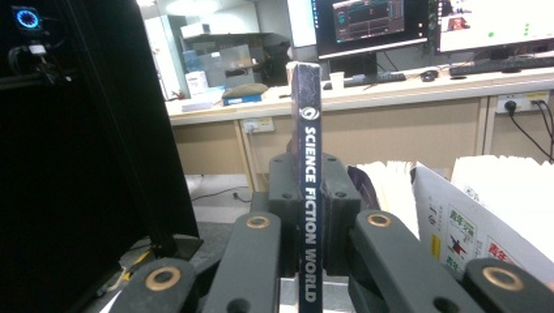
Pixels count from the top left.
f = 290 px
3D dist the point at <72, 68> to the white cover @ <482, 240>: 1.46 m.
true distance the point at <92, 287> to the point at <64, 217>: 0.38 m.
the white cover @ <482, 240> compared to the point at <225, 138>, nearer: The white cover @ <482, 240>.
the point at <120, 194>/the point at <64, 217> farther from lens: The point at <120, 194>.
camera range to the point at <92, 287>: 1.32 m.
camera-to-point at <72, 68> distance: 1.17 m.
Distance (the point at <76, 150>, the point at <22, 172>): 0.21 m.
